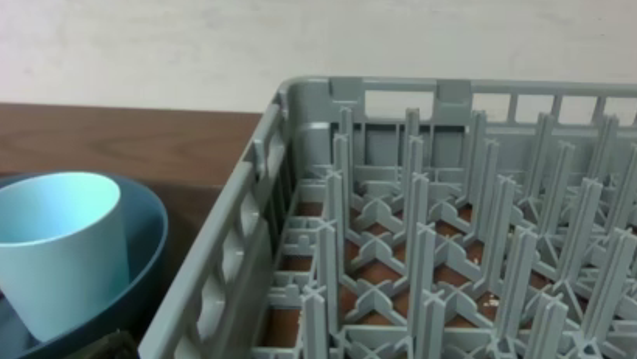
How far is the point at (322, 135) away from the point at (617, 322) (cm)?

Somewhere around 27.4 cm.

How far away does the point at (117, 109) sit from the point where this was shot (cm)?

65.3 cm from the camera.

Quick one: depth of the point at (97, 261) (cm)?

28.3 cm from the camera.

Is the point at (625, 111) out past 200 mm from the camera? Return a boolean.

true

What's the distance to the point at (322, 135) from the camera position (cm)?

Around 45.1 cm.

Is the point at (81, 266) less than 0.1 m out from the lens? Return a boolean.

false

